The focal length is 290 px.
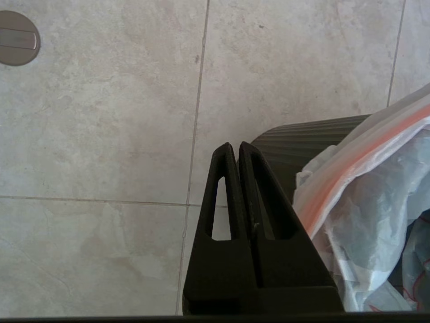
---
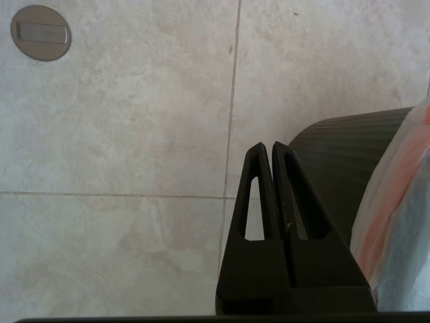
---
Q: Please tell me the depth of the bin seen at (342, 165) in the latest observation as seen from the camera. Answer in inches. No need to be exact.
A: 10
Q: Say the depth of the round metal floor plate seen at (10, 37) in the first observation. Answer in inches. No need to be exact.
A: 13
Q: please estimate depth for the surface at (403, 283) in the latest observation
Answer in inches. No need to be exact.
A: 5
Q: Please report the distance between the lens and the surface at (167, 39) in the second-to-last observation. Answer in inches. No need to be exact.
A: 15
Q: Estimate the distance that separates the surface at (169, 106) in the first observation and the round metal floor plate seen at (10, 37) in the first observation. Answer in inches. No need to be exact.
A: 8
